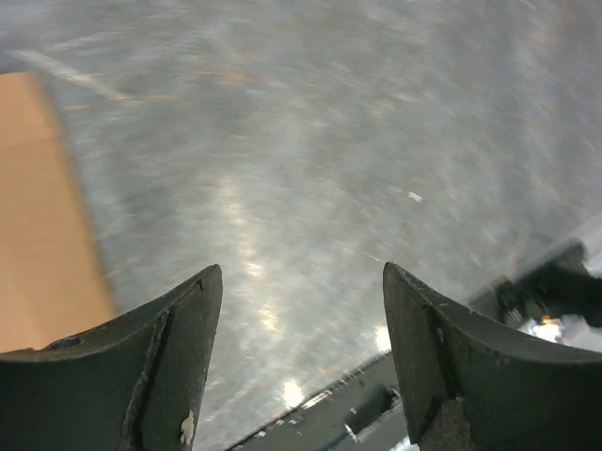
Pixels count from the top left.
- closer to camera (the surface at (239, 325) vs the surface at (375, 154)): The surface at (239, 325)
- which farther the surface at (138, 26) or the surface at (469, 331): The surface at (138, 26)
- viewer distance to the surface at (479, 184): 435 mm
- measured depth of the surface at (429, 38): 373 mm
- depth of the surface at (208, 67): 274 mm
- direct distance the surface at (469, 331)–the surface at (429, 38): 373 mm
